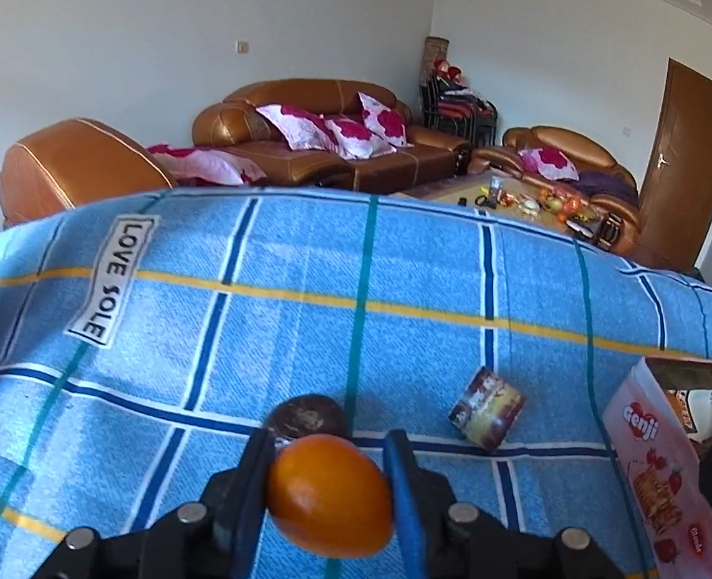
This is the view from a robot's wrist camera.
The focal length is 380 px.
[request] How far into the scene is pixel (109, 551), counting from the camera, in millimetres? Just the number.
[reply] 57
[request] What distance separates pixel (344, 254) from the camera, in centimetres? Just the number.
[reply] 22.8
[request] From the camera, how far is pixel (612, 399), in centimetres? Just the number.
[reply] 18.7
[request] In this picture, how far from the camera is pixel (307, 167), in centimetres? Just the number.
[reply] 176.6
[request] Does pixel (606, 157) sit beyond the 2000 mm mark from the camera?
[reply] Yes.
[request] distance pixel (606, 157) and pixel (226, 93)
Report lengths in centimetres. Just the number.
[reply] 319.2
